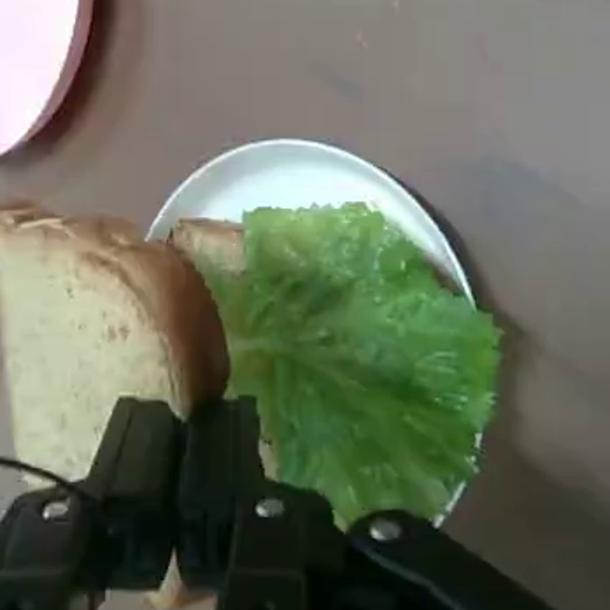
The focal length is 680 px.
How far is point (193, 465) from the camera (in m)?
0.122
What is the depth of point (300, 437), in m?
0.247
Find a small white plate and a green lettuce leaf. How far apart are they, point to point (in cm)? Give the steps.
Small white plate: at (339, 167), depth ≈ 27.7 cm
Green lettuce leaf: at (356, 347), depth ≈ 24.2 cm
Offset across the image ≈ 6.7 cm
Depth offset = 27.7 − 24.2 = 3.5 cm
Distance = √(offset across the image² + depth offset²) = √(6.7² + 3.5²) = 7.6 cm
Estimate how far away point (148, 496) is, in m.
0.111
